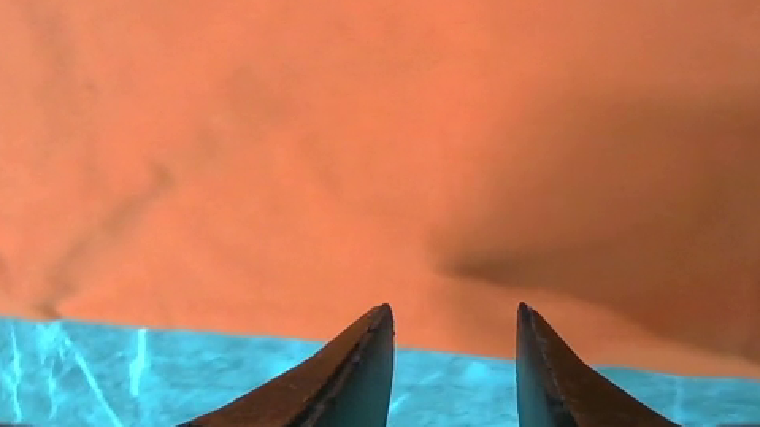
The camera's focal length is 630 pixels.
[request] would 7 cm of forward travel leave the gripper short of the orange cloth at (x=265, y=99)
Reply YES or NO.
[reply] NO
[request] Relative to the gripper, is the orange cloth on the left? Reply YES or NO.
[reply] YES
